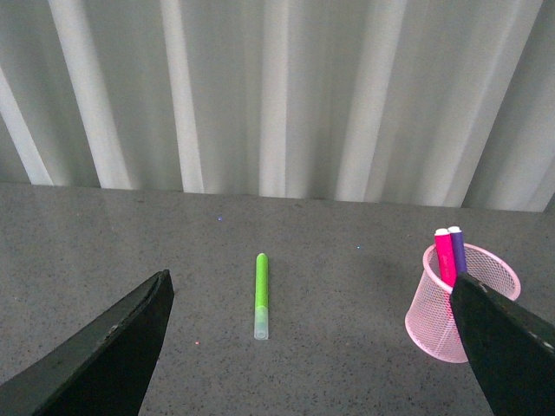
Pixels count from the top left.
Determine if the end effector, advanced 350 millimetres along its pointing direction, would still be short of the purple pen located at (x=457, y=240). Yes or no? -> No.
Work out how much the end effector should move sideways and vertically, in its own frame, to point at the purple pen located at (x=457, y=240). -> Move the gripper 0.172 metres to the right and 0.127 metres down.
